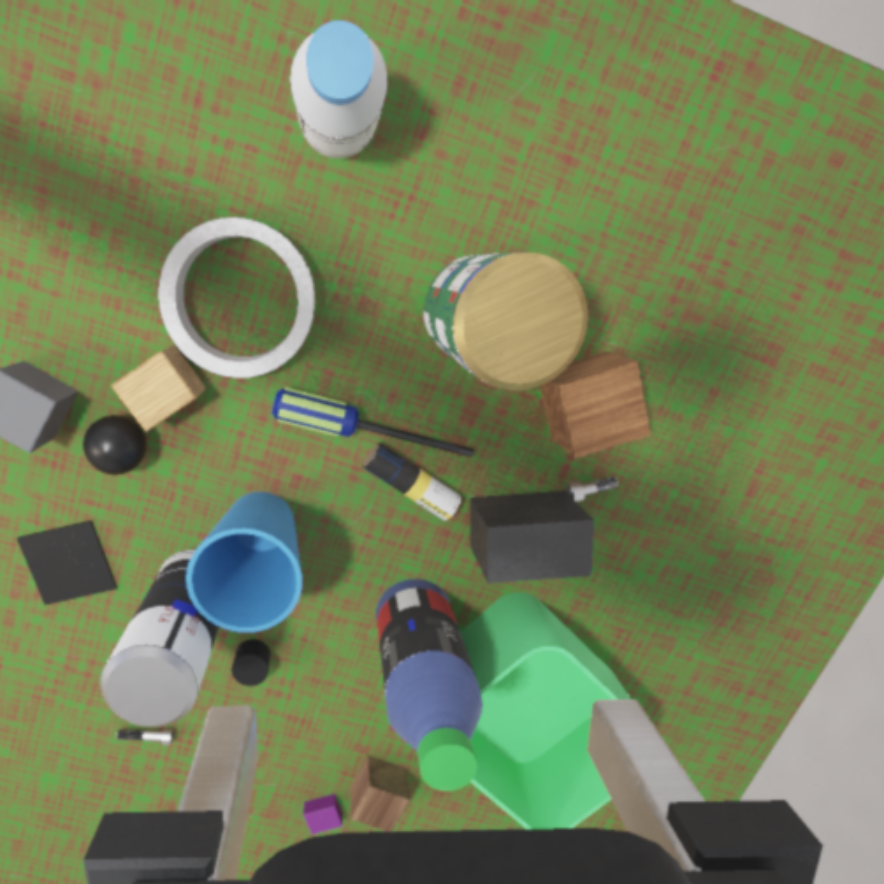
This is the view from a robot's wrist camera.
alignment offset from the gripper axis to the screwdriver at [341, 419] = 2 cm left, then 1 cm up
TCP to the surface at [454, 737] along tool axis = 17 cm
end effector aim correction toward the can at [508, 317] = 6 cm right, then 8 cm up
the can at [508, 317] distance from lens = 32 cm
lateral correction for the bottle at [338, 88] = left
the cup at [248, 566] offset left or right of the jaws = 9 cm left
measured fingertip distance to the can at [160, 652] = 24 cm
